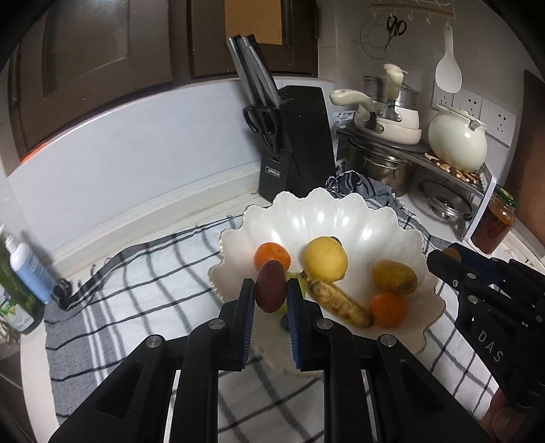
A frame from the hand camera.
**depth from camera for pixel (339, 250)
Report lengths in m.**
0.252 m, roughly.

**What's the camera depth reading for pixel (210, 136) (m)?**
The depth is 0.362 m.

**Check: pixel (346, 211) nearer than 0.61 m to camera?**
yes

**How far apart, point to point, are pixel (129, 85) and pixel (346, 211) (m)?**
Roughly 0.435 m in a straight line.

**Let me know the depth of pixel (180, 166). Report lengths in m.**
Roughly 0.360 m from the viewpoint.

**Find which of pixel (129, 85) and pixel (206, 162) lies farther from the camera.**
Pixel (206, 162).

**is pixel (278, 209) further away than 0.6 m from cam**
no

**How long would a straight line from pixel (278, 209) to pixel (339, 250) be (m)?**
~0.118 m

